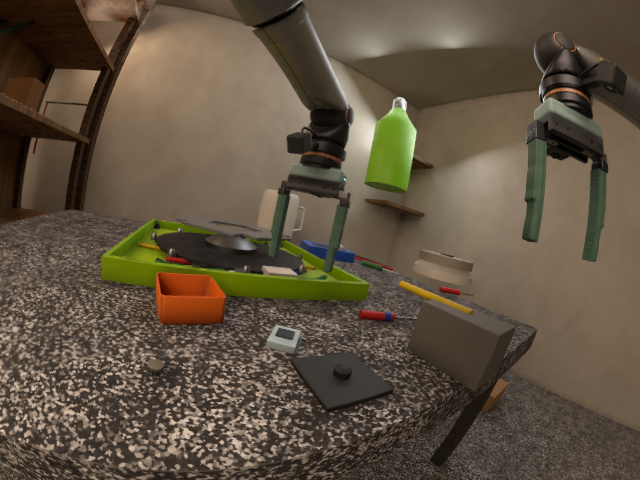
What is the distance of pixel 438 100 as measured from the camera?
256.4 cm

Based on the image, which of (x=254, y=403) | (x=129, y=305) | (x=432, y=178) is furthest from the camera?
(x=432, y=178)

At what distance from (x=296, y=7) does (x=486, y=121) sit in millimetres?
2839

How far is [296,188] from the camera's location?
14.33 inches

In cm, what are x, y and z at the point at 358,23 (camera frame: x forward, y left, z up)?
(161.6, -33.8, 189.9)

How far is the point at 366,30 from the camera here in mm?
1691

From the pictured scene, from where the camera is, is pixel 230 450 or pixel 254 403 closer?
pixel 230 450

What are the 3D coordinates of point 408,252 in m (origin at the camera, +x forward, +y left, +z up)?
(2.932, -1.077, -0.152)

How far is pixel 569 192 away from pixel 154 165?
350.9 cm

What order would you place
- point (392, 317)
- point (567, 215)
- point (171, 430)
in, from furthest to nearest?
point (567, 215)
point (392, 317)
point (171, 430)

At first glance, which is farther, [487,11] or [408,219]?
[408,219]

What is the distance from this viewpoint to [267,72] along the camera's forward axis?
2010 millimetres

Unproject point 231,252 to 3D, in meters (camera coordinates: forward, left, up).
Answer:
(0.735, 0.270, -0.038)

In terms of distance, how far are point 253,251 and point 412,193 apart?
2.663 metres

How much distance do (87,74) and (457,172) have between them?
3862mm

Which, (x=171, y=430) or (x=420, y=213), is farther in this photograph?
(x=420, y=213)

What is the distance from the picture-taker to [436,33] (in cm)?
145.7

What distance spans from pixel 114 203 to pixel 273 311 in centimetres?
203.9

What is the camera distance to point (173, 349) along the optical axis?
0.269 metres

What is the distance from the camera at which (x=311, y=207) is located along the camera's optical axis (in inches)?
98.72

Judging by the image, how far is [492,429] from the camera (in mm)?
901

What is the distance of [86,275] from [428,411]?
649 millimetres

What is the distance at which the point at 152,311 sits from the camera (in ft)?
1.117
